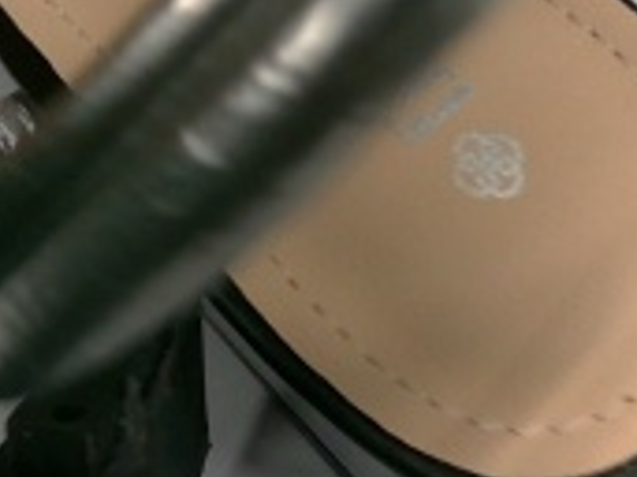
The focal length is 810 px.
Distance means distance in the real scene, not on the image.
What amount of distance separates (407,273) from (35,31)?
2.05 inches

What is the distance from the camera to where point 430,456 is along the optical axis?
0.071 metres

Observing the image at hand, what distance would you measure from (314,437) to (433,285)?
0.050m

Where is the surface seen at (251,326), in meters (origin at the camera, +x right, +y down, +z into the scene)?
(-0.006, 0.009, 0.080)

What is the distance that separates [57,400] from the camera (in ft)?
0.239

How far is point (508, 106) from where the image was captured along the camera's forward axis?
87 mm

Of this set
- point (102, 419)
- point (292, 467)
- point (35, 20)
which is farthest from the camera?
point (292, 467)

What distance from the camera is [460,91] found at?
89 millimetres

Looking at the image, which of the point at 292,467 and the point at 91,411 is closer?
the point at 91,411

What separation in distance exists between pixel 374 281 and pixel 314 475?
0.164ft

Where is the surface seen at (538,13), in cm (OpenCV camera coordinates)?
(2.5, -2.5, 9.2)

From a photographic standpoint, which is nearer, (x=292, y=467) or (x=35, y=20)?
(x=35, y=20)

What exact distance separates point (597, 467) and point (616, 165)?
0.031 metres

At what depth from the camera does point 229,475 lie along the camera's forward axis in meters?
0.119

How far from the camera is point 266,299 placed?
0.081 m

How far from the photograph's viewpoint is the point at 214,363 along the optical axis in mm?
118

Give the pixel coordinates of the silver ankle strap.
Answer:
[195,72]

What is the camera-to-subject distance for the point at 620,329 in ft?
0.246
